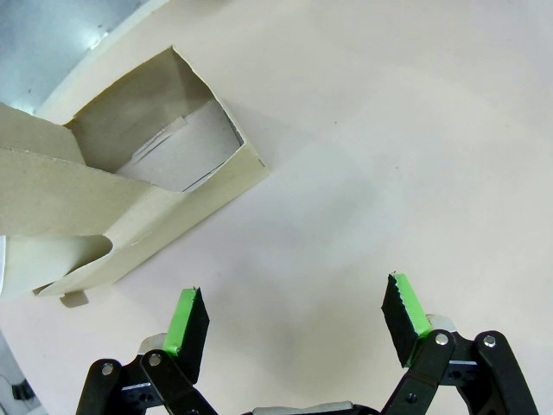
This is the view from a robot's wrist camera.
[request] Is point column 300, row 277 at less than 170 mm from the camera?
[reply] No.
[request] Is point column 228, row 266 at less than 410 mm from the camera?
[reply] Yes.
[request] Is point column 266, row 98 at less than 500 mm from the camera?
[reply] Yes.
